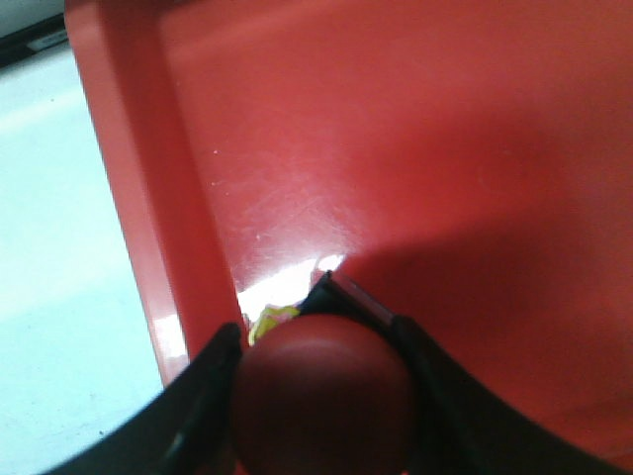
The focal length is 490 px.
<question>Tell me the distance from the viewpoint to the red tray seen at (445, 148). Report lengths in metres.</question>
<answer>0.191 metres.</answer>
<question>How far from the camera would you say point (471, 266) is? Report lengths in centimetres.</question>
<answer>18.8 centimetres.</answer>
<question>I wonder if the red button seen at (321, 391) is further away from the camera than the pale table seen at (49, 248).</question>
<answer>No.</answer>
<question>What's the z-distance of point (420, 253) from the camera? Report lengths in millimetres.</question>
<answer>191 millimetres.</answer>
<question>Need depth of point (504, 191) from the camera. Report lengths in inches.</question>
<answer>7.4 inches.</answer>
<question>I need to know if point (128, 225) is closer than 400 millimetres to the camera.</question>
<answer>Yes.</answer>
